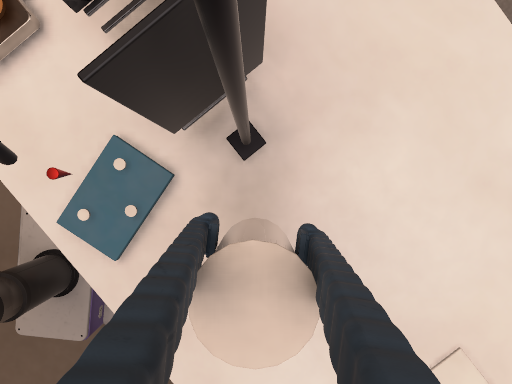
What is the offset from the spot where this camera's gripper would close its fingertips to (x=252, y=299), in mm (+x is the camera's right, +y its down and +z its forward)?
(-4, 24, -113)

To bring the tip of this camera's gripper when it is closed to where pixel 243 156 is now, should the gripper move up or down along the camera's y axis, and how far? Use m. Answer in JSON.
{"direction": "up", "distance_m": 0.116}

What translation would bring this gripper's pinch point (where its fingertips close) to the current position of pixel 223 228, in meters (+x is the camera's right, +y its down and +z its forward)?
(-0.058, 0.008, 0.139)

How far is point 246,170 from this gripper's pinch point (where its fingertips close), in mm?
164

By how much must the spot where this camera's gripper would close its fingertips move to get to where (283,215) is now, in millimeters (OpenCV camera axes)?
(46, -15, 138)

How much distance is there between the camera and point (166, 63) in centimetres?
20.8

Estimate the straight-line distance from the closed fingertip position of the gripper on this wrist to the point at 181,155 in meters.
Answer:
0.22

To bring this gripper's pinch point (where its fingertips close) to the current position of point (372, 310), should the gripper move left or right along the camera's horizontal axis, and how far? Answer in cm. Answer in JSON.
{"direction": "right", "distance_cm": 5.2}

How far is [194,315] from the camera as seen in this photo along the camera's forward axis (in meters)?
0.19

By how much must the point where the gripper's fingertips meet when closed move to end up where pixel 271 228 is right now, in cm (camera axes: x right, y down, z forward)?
(1.5, -1.7, -3.3)

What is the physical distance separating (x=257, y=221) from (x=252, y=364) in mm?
138

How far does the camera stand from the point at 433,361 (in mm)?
450

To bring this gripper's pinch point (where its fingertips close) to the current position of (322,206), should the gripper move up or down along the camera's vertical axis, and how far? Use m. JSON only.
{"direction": "up", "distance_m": 0.030}

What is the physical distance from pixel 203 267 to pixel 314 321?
0.09m

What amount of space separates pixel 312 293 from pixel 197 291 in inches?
3.35

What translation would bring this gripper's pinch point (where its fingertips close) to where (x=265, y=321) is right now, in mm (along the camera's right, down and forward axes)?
(5, 41, -112)

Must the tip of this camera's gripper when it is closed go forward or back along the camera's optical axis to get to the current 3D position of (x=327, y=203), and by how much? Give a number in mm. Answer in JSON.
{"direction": "forward", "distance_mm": 138}

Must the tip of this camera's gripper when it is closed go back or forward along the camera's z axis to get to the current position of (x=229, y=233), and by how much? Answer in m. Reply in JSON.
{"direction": "back", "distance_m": 0.031}

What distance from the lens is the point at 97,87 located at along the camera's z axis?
0.584 feet

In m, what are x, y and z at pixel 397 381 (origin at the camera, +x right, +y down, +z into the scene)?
(0.041, 0.055, 0.073)
